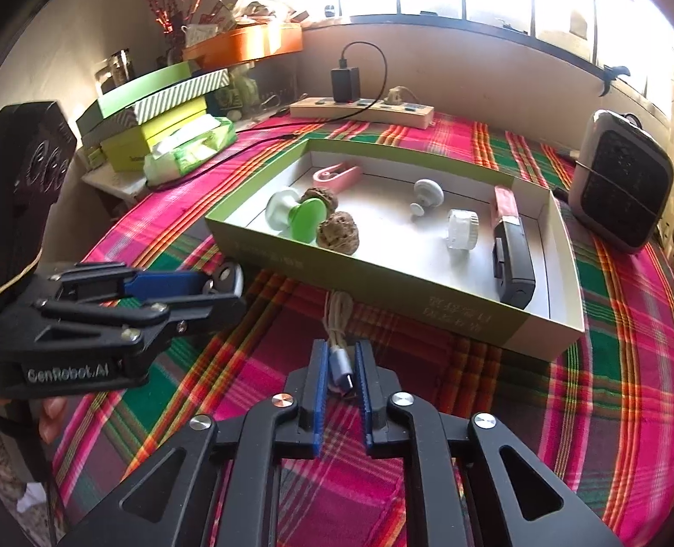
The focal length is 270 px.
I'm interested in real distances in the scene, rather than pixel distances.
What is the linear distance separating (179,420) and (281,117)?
1.730 feet

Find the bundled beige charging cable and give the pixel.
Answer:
(338, 337)

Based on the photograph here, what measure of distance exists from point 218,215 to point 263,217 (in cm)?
4.7

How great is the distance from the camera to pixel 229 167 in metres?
0.305

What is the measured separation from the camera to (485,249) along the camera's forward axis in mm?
175

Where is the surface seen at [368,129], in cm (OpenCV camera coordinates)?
(4.7, -21.4, 35.7)

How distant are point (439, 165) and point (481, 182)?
0.041 m

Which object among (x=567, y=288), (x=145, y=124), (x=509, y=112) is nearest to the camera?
(x=567, y=288)

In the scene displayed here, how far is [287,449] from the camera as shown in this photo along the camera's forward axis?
0.208 ft

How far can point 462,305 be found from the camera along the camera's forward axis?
4.59 inches

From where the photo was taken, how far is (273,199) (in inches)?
7.04

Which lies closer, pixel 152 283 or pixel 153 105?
pixel 152 283

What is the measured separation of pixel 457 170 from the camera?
205 millimetres

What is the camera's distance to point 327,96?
1.797 feet

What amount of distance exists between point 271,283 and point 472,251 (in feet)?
0.465

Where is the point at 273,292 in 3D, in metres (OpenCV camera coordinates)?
(-0.040, 0.012, 0.166)

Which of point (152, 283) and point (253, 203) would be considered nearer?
point (152, 283)

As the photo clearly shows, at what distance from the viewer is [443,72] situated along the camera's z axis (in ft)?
1.299

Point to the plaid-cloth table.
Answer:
(559,424)
